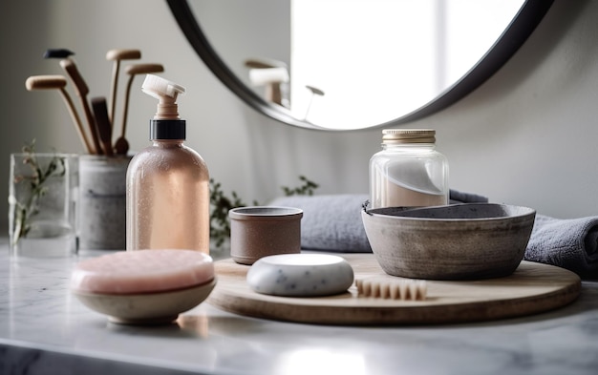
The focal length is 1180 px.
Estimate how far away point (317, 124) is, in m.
1.399
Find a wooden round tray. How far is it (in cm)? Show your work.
Location: (382, 311)
Opposite edges: (207, 300), (577, 294)
Size in the image = sqrt((577 - 207)**2 + (300 - 294)**2) = 370 px
Actual size ~ 30.1 cm
Depth = focal length * actual size / size in the image = 1180 * 30.1 / 370 = 96.0 cm
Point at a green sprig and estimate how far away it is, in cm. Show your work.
Location: (34, 189)
Opposite edges: (13, 244), (34, 139)
Size in the image = sqrt((34 - 13)**2 + (244 - 139)**2) = 107 px
Actual size ~ 12.2 cm
Depth = focal length * actual size / size in the image = 1180 * 12.2 / 107 = 134.5 cm
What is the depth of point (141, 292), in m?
0.913
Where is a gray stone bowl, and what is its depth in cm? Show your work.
Location: (449, 239)
Opposite edges: (369, 239), (529, 236)
Size in the image = sqrt((529 - 369)**2 + (239 - 236)**2) = 160 px
Actual size ~ 13.8 cm
Depth = focal length * actual size / size in the image = 1180 * 13.8 / 160 = 101.8 cm
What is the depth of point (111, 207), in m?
1.372
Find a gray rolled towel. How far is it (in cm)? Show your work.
Location: (342, 220)
Opposite edges: (269, 203), (487, 199)
Size in the image = sqrt((487 - 269)**2 + (203 - 199)**2) = 218 px
Actual size ~ 23.7 cm
Depth = focal length * actual size / size in the image = 1180 * 23.7 / 218 = 128.3 cm
